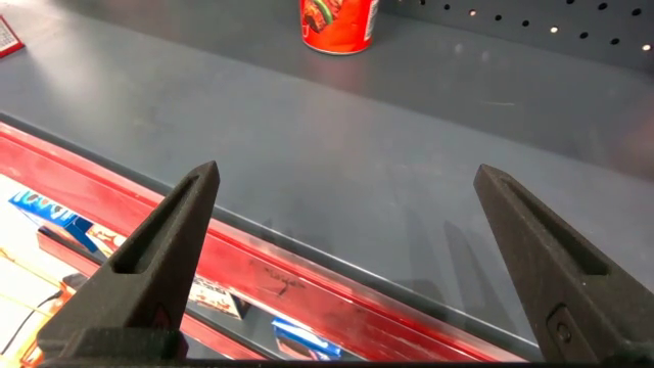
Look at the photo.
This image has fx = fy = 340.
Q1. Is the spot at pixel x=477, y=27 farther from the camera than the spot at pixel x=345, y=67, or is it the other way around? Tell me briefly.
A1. The spot at pixel x=477, y=27, by depth.

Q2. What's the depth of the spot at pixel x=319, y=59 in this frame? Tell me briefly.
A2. About 33.5 centimetres from the camera.

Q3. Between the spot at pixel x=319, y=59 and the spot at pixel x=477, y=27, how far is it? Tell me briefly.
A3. About 20.9 centimetres, straight-line.

